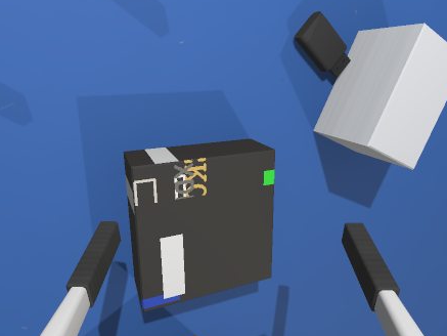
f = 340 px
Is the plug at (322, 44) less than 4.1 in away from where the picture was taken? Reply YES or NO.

NO

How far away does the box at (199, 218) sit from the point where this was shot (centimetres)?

17.2 cm

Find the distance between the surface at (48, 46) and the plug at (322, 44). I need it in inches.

5.8 in

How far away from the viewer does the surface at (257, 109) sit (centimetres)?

20.2 cm

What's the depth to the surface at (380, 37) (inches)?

7.7 in

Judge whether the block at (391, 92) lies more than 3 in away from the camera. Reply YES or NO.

YES

